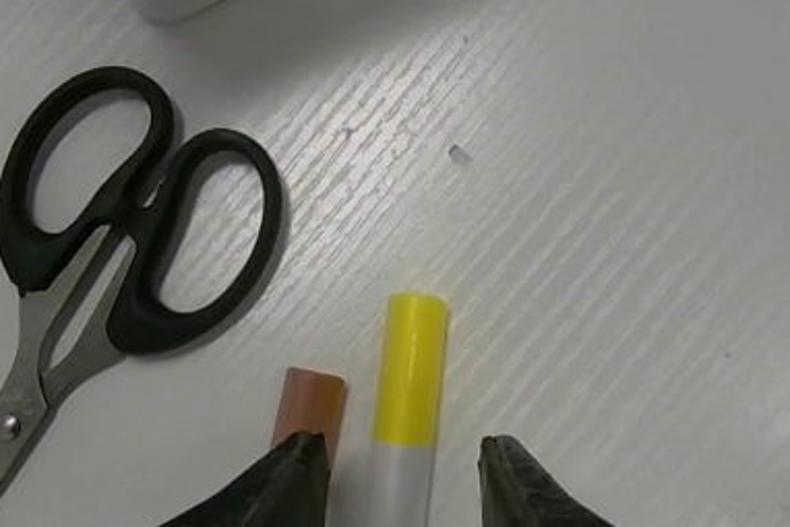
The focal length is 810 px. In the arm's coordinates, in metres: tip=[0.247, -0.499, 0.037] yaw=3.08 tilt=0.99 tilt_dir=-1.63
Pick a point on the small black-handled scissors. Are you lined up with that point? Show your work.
Small black-handled scissors: pixel (54, 267)
Where the gripper would land if it went straight down: (402, 448)
Error right in the picture ≈ -0.073 m
Error up in the picture ≈ 0.039 m
Picture right, in the arm's axes = (cos(yaw), sin(yaw)) = (cos(3.08), sin(3.08)) = (-0.998, 0.062)
Picture up, in the arm's axes = (-sin(yaw), cos(yaw)) = (-0.062, -0.998)
Move = error right × picture right + error up × picture up = -0.073 × (-0.998, 0.062) + 0.039 × (-0.062, -0.998) = (0.070, -0.043) m
Target = tip + move = (0.247, -0.499) + (0.070, -0.043) = (0.317, -0.542) m
Length of the move = √(0.070² + (-0.043)²) = 0.082 m
Lined up (within 0.02 m)? 0.082 ≥ 0.02, so no
